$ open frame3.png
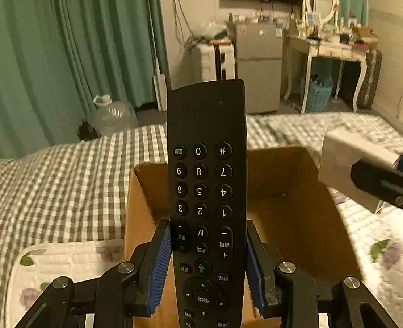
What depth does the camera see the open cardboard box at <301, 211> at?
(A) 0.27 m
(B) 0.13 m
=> A
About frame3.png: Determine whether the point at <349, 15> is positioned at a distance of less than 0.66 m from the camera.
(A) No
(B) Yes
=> A
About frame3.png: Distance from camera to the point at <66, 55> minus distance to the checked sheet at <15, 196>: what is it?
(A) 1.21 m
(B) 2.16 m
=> A
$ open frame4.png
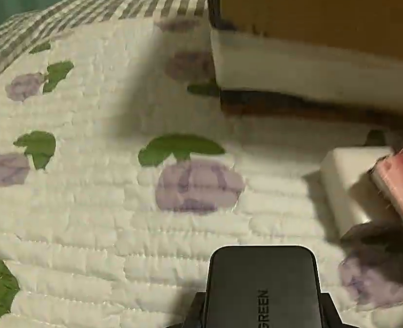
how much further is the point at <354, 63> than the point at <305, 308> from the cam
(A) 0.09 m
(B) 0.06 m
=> B
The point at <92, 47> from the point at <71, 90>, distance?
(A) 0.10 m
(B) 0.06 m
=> B
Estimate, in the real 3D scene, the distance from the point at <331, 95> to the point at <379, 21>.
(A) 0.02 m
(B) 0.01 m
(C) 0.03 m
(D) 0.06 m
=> D
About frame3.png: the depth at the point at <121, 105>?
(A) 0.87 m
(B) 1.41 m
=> B
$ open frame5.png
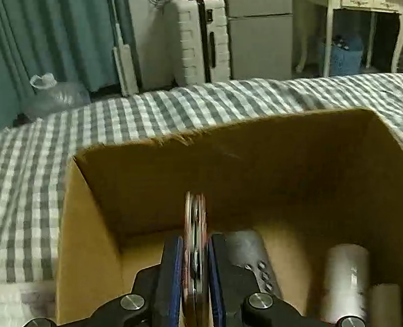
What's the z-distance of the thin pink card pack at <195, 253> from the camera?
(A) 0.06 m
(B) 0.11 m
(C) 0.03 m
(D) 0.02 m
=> B
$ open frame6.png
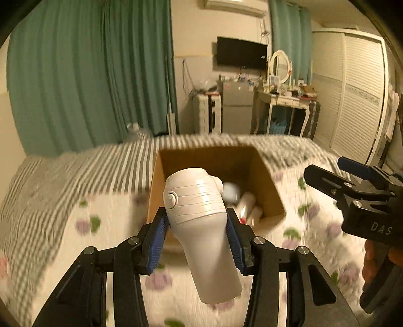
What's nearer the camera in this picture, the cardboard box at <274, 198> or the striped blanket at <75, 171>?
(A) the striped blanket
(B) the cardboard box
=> B
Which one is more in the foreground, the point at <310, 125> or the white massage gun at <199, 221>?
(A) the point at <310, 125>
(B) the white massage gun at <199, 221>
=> B
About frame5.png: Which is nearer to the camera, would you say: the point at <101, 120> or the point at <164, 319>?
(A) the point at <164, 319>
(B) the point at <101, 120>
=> A
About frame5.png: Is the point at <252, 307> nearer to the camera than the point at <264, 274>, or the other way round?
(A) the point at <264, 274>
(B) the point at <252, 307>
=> B
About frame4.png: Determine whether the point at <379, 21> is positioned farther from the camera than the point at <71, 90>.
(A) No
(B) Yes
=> A
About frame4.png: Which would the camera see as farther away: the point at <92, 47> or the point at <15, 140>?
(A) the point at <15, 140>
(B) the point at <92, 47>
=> B
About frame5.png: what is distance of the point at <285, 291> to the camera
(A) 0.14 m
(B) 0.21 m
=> B
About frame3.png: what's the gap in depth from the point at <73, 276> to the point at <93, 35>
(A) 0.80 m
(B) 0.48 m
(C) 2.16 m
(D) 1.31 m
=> D
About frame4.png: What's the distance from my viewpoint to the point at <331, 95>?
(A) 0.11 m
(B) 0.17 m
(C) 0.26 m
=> B
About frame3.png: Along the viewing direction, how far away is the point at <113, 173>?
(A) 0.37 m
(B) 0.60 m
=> A
